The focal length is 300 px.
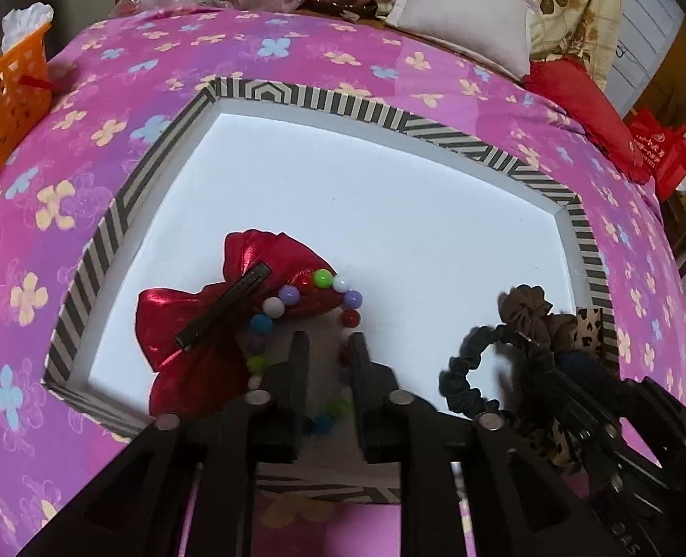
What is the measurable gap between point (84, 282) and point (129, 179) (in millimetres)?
59

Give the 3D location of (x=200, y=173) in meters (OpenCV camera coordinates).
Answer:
(-0.093, -0.069, 0.170)

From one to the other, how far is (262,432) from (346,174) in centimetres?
16.8

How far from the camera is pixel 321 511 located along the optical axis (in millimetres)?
109

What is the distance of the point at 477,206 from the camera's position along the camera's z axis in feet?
0.686

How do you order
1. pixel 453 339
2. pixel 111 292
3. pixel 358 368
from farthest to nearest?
pixel 453 339 > pixel 111 292 > pixel 358 368

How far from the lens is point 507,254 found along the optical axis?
19.7 centimetres

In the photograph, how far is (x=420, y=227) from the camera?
0.187 metres

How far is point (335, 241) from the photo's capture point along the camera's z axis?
0.169 meters

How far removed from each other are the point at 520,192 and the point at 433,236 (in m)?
0.118

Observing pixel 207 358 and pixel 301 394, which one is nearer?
pixel 301 394

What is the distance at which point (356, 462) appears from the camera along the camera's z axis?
0.122m

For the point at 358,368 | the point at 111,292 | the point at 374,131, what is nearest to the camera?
the point at 358,368

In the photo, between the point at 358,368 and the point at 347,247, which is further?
the point at 347,247

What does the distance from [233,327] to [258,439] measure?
0.068 meters

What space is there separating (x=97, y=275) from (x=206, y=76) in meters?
0.245

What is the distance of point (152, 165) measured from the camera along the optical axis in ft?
0.445

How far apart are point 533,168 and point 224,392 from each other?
26.7 cm

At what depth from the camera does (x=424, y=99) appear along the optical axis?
25.0 centimetres

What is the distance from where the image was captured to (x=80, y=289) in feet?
0.316

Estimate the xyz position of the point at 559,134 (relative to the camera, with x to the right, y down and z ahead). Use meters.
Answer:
(0.368, -0.237, 0.354)

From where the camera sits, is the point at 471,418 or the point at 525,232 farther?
the point at 525,232

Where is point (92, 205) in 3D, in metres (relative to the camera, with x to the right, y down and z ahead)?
(-0.174, -0.051, 0.147)
